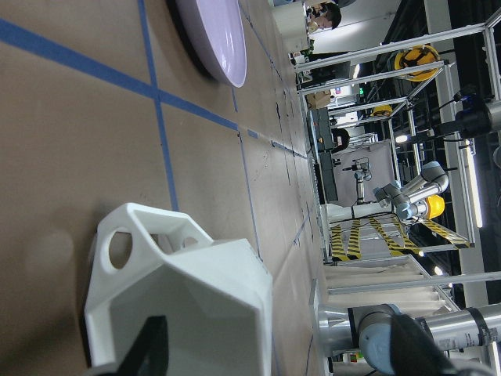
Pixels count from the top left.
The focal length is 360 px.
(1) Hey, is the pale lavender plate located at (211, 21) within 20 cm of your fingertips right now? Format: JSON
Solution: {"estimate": false}
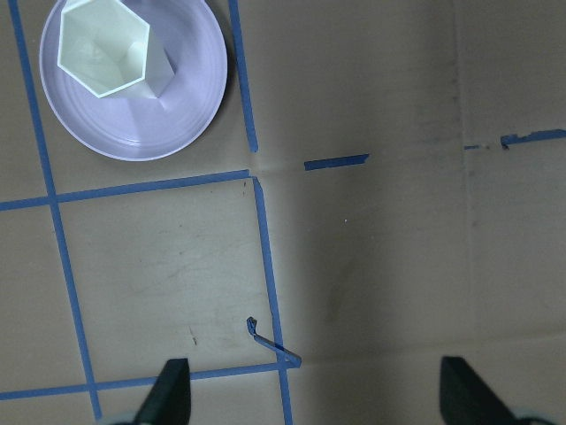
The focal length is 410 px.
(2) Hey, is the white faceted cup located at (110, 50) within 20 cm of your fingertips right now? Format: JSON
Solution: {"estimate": false}
